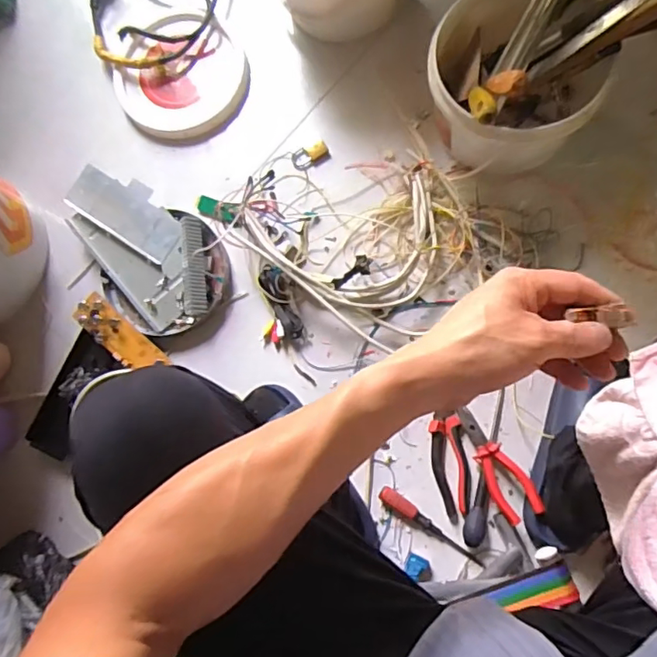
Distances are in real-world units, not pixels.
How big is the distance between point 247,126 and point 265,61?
0.117m

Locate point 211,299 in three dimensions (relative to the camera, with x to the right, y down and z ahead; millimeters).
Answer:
(-182, -46, 861)

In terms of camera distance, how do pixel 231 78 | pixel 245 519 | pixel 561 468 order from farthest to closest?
pixel 231 78 → pixel 561 468 → pixel 245 519

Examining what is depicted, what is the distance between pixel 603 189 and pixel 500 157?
18.8 cm

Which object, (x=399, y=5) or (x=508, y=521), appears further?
(x=399, y=5)

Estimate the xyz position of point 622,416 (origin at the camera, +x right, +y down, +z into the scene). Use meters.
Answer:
(0.264, 0.079, 0.495)

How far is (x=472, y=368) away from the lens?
1.114ft

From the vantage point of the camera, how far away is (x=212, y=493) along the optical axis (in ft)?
1.028

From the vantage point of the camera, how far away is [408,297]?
2.712 feet

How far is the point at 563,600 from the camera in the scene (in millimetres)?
512

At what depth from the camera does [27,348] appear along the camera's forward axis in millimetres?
920

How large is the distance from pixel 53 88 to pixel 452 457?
0.920 m

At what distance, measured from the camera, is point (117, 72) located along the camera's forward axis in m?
0.944

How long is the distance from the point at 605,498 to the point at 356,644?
0.302 meters

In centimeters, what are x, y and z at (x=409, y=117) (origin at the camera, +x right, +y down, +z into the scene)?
(13.0, -33.6, 88.3)

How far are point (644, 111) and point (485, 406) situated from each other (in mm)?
504

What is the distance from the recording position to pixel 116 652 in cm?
27.2

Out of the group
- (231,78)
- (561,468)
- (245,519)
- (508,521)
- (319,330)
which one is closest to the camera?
(245,519)

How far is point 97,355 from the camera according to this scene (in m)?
0.856

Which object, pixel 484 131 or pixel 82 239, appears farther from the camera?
pixel 82 239

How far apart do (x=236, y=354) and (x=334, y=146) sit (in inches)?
14.64

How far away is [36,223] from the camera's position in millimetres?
897

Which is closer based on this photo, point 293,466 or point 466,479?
point 293,466
